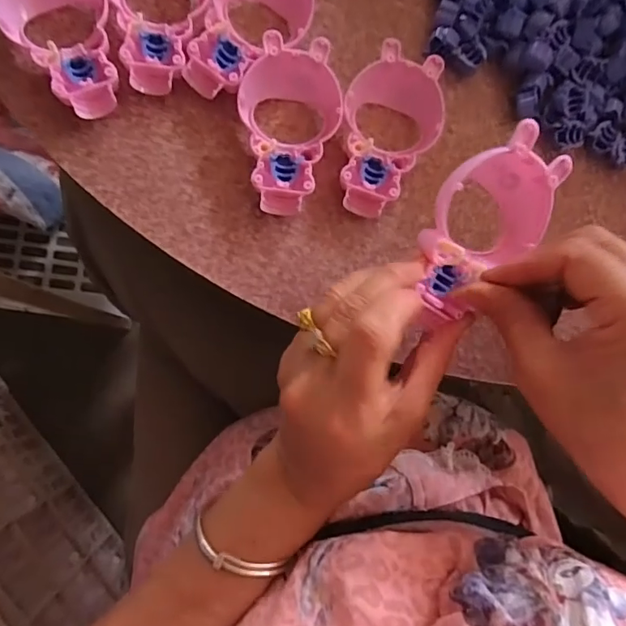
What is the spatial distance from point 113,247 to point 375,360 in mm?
278

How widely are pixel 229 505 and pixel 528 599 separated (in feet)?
0.49

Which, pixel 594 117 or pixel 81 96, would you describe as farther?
pixel 594 117

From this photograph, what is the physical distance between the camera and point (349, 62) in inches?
12.92

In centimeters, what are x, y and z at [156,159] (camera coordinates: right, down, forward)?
(-9.6, -9.4, 30.6)

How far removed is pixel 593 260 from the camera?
0.21 metres

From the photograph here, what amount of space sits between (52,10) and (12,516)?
716 mm

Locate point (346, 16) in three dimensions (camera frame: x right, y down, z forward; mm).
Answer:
(22, -198, 335)

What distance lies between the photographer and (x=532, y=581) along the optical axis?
21.0cm

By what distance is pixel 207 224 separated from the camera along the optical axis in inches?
12.01

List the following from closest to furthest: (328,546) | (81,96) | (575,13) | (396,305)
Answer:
(396,305) → (328,546) → (81,96) → (575,13)

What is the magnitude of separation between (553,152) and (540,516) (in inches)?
10.35

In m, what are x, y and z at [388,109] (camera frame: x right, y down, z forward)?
(0.049, -0.134, 0.329)

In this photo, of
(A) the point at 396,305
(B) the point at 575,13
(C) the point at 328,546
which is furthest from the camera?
(B) the point at 575,13

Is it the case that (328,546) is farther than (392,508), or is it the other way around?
(392,508)

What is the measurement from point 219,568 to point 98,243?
0.27 m

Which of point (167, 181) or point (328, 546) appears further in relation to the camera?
point (167, 181)

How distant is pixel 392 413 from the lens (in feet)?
0.78

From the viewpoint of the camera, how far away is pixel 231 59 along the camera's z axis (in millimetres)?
307

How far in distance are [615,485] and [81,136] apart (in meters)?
0.34

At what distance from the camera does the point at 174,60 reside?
293mm

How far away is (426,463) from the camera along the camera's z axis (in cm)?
32.7

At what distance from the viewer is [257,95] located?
0.994ft
